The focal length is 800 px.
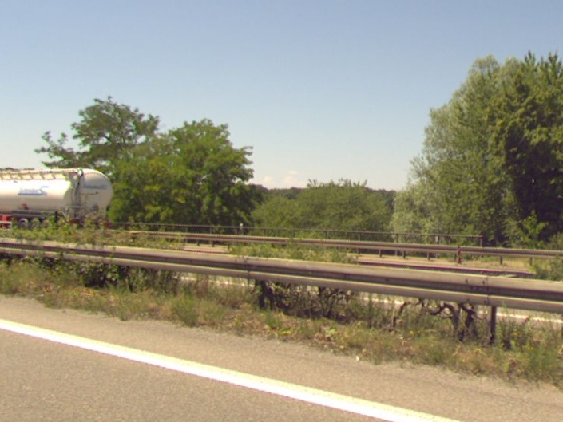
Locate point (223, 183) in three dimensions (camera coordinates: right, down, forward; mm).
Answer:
(-3749, -1859, 54963)

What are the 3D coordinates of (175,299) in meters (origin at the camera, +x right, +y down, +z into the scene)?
(-1.52, 1.26, 12.23)

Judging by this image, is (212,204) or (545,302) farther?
(212,204)

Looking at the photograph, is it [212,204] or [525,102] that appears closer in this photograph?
[525,102]

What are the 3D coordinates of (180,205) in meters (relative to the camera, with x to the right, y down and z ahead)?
(-6.71, -0.40, 56.04)

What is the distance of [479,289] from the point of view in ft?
26.6

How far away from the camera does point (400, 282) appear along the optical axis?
352 inches

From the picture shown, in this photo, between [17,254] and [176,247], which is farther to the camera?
[17,254]

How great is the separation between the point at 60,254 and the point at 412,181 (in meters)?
34.2

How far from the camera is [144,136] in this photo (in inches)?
2606

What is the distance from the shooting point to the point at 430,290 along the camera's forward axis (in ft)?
28.0

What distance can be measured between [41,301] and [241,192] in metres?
40.6

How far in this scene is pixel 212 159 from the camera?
54.5 meters

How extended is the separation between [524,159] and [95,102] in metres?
39.9

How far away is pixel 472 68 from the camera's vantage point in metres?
45.0

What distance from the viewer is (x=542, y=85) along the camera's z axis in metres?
36.3

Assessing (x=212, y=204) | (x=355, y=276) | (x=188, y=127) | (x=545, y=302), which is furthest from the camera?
(x=188, y=127)

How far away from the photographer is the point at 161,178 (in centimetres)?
5376

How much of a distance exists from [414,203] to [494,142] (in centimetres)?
936

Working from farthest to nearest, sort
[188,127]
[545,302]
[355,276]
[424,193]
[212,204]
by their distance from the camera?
[188,127] > [212,204] > [424,193] > [355,276] > [545,302]

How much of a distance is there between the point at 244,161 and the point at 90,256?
43873 millimetres

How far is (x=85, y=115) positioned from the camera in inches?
2485

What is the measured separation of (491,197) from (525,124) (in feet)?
19.5
